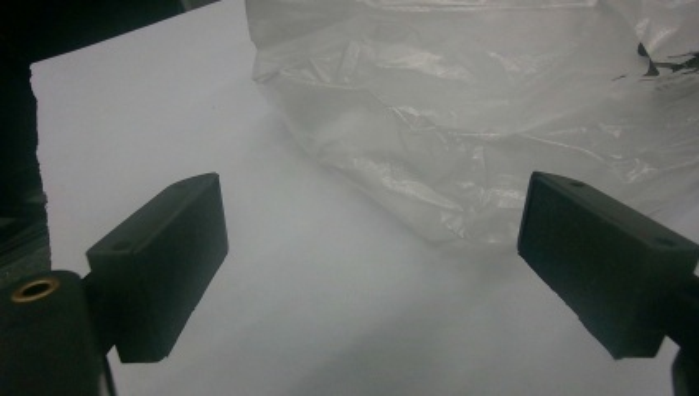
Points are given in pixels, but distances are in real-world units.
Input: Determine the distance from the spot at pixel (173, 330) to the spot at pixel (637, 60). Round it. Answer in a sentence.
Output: The distance separating the spot at pixel (173, 330) and the spot at pixel (637, 60) is roughly 19 centimeters.
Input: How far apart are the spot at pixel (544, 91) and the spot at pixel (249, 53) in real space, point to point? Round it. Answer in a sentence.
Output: The spot at pixel (544, 91) and the spot at pixel (249, 53) sit about 24 centimeters from each other.
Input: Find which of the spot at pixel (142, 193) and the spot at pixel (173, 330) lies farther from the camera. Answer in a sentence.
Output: Between the spot at pixel (142, 193) and the spot at pixel (173, 330), the one lying at greater depth is the spot at pixel (142, 193).
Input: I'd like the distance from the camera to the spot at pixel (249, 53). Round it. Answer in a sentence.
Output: The distance from the camera to the spot at pixel (249, 53) comes out to 30 centimeters.
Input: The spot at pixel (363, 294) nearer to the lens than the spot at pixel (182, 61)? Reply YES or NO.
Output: YES
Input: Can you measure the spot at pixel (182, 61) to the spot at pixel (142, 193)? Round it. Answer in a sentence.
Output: From the spot at pixel (182, 61) to the spot at pixel (142, 193) it is 17 centimeters.
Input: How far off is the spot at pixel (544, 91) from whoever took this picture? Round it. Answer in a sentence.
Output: Seen from the camera, the spot at pixel (544, 91) lies at a depth of 15 centimeters.
